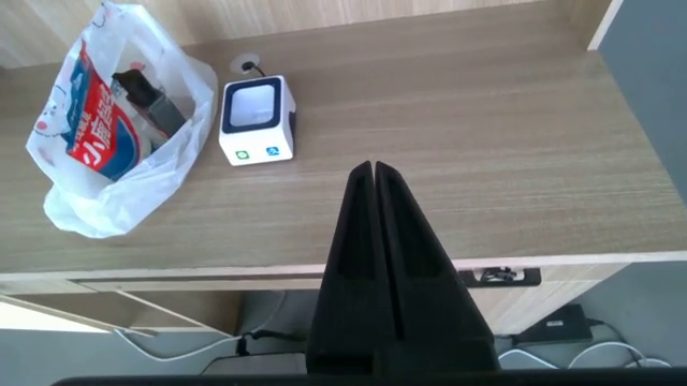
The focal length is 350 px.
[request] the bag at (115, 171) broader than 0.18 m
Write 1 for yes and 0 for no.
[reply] 1
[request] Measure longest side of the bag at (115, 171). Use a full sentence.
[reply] The longest side of the bag at (115, 171) is approximately 0.320 m.
